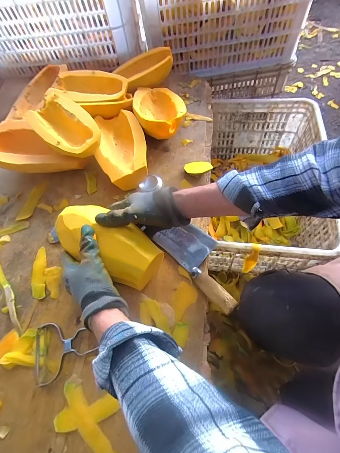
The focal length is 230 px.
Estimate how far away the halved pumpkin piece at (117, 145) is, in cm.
56.7
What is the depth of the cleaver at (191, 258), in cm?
44.5
